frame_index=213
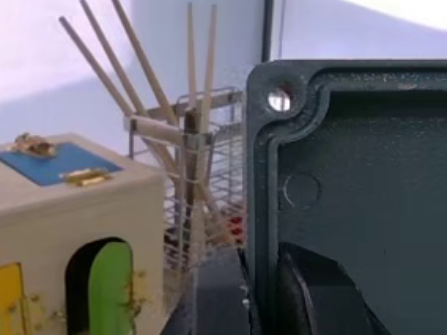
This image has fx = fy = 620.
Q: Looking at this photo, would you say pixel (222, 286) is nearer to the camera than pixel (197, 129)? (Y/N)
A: Y
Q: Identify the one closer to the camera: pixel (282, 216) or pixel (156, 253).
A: pixel (282, 216)
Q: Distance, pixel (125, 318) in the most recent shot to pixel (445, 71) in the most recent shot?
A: around 34.0 cm
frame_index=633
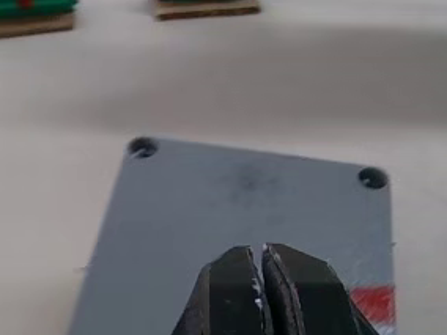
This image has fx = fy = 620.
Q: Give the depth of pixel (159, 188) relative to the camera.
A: around 15.6 cm
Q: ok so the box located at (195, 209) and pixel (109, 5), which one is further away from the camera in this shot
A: pixel (109, 5)
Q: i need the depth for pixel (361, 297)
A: around 13.6 cm
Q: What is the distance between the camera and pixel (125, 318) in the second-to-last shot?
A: around 40.1 cm
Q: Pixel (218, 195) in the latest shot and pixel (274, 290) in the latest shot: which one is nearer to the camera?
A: pixel (274, 290) in the latest shot
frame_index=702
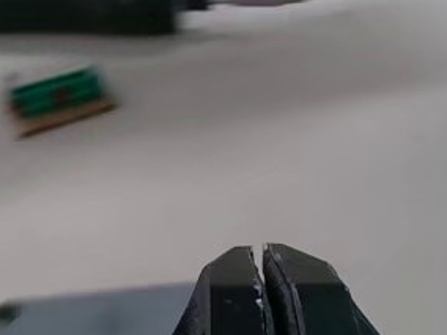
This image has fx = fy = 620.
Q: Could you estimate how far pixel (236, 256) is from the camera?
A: around 8.4 cm
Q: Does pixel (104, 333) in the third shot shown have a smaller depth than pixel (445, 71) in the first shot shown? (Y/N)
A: N
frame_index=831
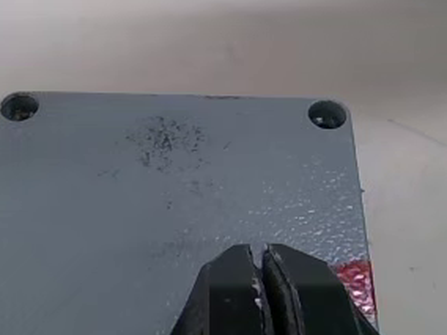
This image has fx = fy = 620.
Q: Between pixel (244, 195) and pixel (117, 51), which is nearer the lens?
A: pixel (244, 195)
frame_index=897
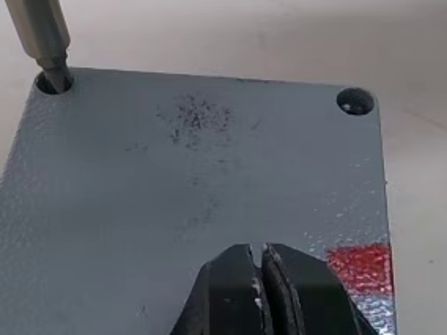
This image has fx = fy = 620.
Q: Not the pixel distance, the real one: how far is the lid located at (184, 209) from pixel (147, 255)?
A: around 1.1 cm
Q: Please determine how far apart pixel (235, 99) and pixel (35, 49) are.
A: around 3.9 cm
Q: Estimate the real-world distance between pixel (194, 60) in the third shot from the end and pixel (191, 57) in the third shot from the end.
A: around 0.3 cm
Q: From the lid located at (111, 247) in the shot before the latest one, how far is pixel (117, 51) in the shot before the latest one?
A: around 12.0 cm
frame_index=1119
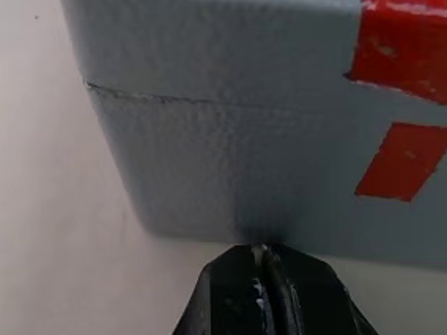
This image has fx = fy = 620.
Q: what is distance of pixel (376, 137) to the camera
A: around 6.5 cm
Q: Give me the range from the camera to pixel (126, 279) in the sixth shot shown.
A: around 9.7 cm
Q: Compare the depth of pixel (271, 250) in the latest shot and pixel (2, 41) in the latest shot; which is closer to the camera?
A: pixel (271, 250) in the latest shot
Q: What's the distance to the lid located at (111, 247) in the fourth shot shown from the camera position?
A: around 10.4 cm
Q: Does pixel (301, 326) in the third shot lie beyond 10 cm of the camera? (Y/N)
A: N
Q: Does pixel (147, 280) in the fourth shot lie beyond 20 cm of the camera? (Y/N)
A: N
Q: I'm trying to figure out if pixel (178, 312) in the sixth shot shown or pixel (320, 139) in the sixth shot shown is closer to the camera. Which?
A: pixel (320, 139) in the sixth shot shown
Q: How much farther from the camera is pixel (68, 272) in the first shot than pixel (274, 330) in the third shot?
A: 29.8 cm
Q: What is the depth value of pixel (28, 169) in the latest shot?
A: around 10.7 cm
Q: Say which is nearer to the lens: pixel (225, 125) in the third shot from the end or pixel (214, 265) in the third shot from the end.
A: pixel (214, 265) in the third shot from the end
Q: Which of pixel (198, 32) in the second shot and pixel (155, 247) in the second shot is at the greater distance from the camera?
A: pixel (198, 32) in the second shot
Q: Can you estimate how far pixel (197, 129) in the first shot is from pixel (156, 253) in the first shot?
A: around 12.5 cm
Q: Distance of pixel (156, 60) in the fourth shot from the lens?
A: around 20.8 cm
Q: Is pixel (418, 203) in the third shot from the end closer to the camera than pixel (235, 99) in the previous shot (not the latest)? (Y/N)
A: N
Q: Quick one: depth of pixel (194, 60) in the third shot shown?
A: around 33.3 cm
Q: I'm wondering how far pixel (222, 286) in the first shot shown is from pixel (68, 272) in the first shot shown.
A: around 31.0 cm
